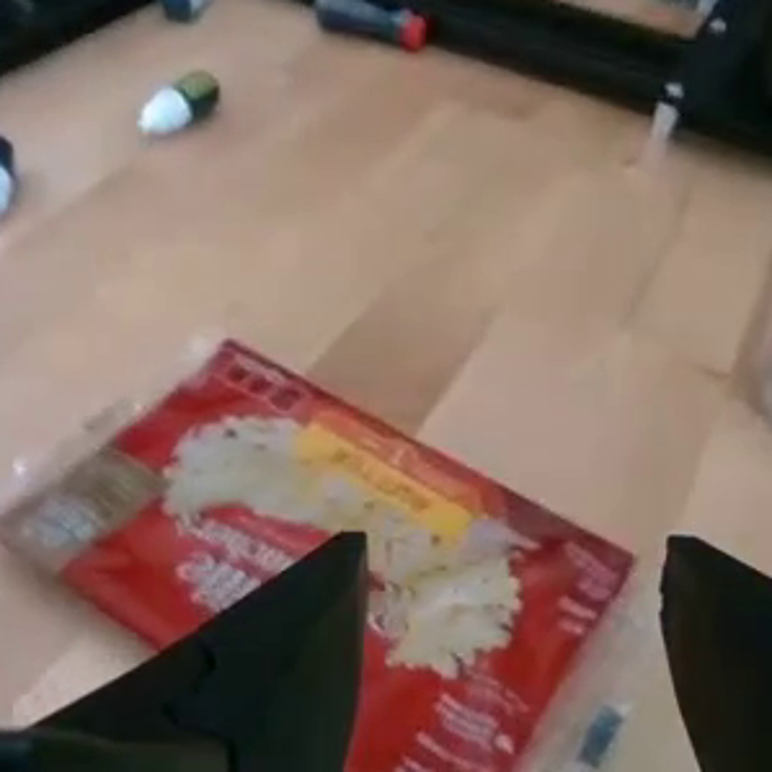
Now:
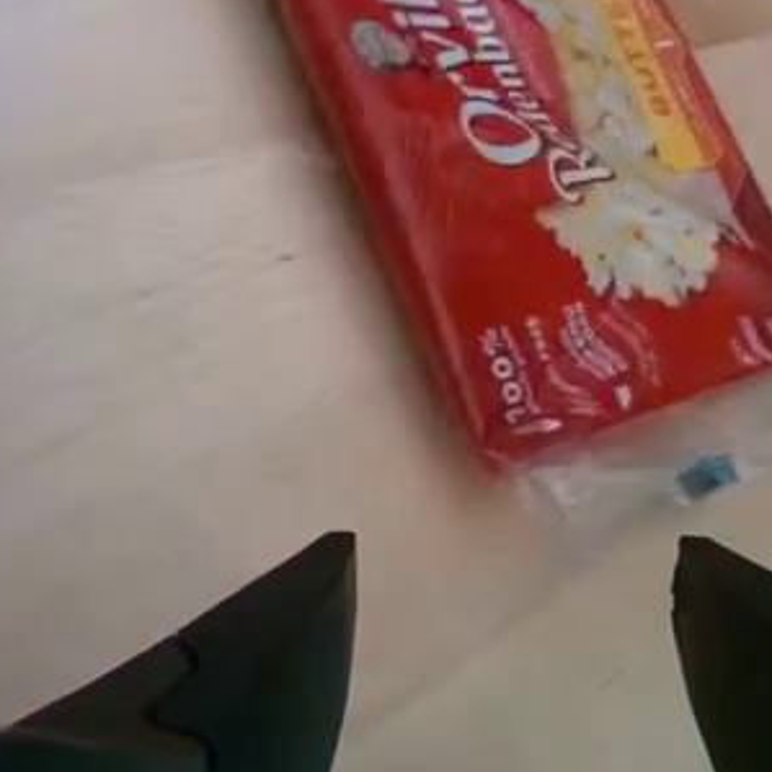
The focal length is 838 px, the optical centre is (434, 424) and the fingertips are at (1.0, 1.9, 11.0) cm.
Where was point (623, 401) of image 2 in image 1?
[507, 747]
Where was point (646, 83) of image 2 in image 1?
[403, 496]
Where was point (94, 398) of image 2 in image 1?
out of view
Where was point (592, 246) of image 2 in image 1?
[431, 648]
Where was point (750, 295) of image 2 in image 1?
[555, 580]
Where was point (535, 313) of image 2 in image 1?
[420, 728]
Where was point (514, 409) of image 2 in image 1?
out of view
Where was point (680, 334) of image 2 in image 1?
[521, 658]
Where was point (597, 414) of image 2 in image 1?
out of view
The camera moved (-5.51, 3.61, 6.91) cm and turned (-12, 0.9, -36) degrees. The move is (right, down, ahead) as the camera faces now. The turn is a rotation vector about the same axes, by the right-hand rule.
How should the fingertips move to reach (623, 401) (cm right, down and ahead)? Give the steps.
In image 1: (507, 747)
Lens distortion: small
Without the rotation = (507, 747) rotated by (12, -0.9, 36) degrees = (350, 547)
Parallax in x = 350 - 623 = -273 px
Pixels from centre = 350 - 434 = -84 px
Depth = (focal length * move right - pixels from centre * move ahead) / parallax = (838 * (-5.51) - (-84) * 6.91) / (-273) = (-4617.38 - (-580.44)) / (-273) = -4036.94 / (-273) = 14.8 cm
Right of the camera = (x - centre x) * depth / focal length = (623 - 434) * 14.8 / 838 = 3.3 cm
Down from the camera = (y - centre y) * depth / focal length = (401 - 424) * 14.8 / 838 = -0.4 cm
Offset = (right, down, depth) - fingertips = (3.3, -0.4, 14.8) - (1.0, 1.9, 11.0) = (2.3, -2.3, 3.8) cm
Is that point where the fingertips would close? no
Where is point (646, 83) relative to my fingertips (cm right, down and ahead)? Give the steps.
In image 1: (403, 496)
Lens distortion: small
Without the rotation = (403, 496) rotated by (12, -0.9, 36) degrees = (408, 295)
Parallax in x = 408 - 646 = -238 px
Pixels from centre = 408 - 434 = -26 px
Depth = (focal length * move right - pixels from centre * move ahead) / parallax = (838 * (-5.51) - (-26) * 6.91) / (-238) = (-4617.38 - (-179.66)) / (-238) = -4437.72 / (-238) = 18.6 cm
Right of the camera = (x - centre x) * depth / focal length = (646 - 434) * 18.6 / 838 = 4.7 cm
Down from the camera = (y - centre y) * depth / focal length = (83 - 424) * 18.6 / 838 = -7.6 cm
Offset = (right, down, depth) - fingertips = (4.7, -7.6, 18.6) - (1.0, 1.9, 11.0) = (3.7, -9.5, 7.6) cm
Is that point where the fingertips would close? no
